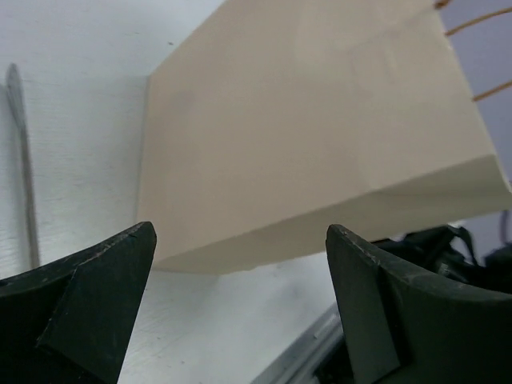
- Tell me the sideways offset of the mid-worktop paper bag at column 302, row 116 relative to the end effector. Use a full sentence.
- The TCP must translate sideways to align with the mid-worktop paper bag at column 302, row 116, by 3.9 cm right.
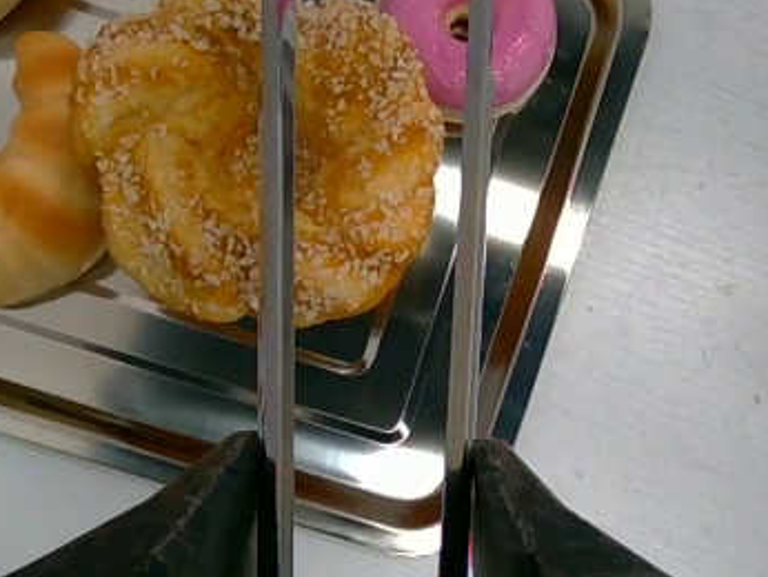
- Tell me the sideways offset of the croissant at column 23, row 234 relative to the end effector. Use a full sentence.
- The TCP must translate sideways to align with the croissant at column 23, row 234, by 13.1 cm left.
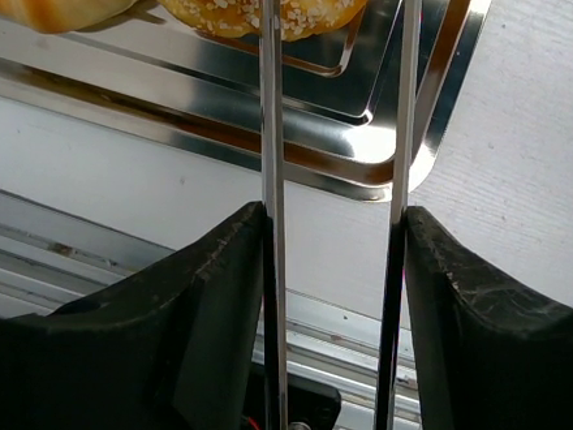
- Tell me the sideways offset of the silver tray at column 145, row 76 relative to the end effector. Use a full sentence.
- The TCP must translate sideways to align with the silver tray at column 145, row 76, by 11.7 cm left.
